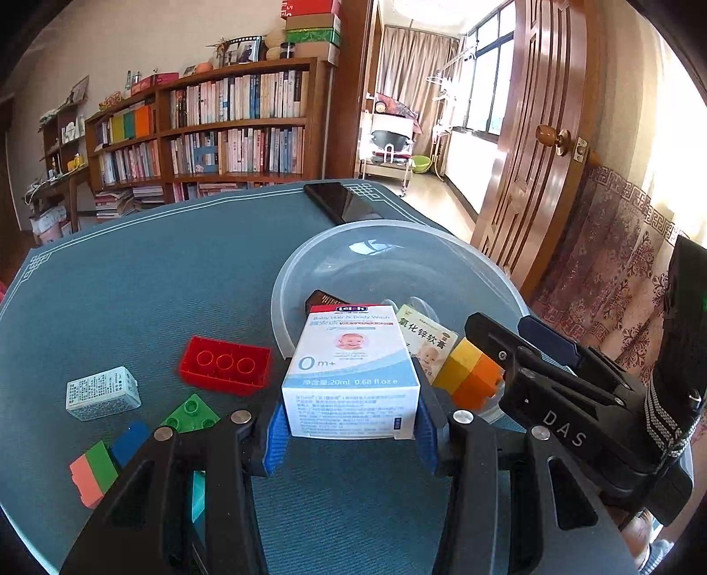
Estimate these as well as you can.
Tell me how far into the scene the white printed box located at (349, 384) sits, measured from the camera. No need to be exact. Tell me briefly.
From the lens, the white printed box located at (349, 384) is about 9 cm away.
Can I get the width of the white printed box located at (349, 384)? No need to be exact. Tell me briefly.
The width across the white printed box located at (349, 384) works out to 5 cm.
